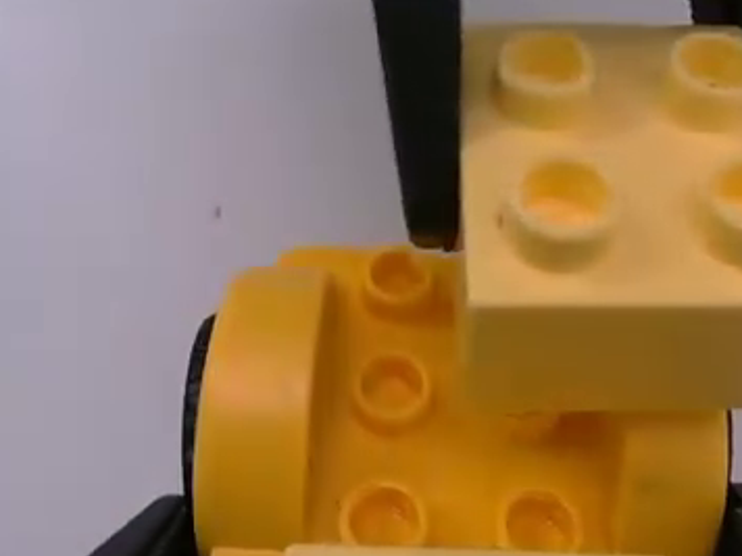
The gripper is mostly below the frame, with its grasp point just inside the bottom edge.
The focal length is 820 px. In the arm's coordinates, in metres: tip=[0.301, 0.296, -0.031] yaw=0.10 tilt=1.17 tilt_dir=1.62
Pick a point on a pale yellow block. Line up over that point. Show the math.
Pale yellow block: pixel (634, 327)
Spot straight below the gripper: (452, 542)
Gap right in the picture ≈ 0.011 m
Gap up in the picture ≈ 0.004 m
Picture right, in the arm's axes = (cos(yaw), sin(yaw)) = (cos(0.10), sin(0.10)) = (0.995, 0.100)
Picture up, in the arm's axes = (-sin(yaw), cos(yaw)) = (-0.100, 0.995)
Move = gap right × picture right + gap up × picture up = 0.011 × (0.995, 0.100) + 0.004 × (-0.100, 0.995) = (0.011, 0.005) m
New position = tip + move = (0.301, 0.296) + (0.011, 0.005) = (0.312, 0.301) m
Length of the move = √(0.011² + 0.005²) = 0.012 m
Lined up already (within 0.02 m)? 0.012 < 0.02, so yes
